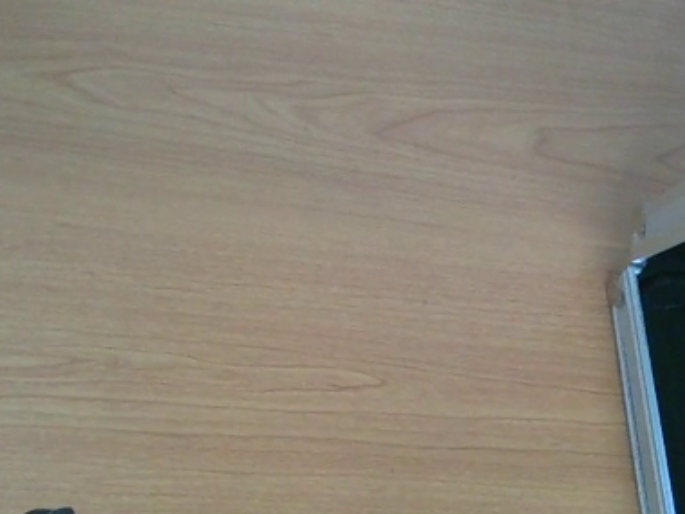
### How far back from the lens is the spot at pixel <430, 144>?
approx. 46.5cm

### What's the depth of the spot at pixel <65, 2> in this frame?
approx. 48.3cm

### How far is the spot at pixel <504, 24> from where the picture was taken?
approx. 51.2cm

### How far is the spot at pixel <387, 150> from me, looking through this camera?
approx. 46.0cm

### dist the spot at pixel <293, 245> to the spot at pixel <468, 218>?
approx. 11.2cm

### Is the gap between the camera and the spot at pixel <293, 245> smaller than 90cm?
yes

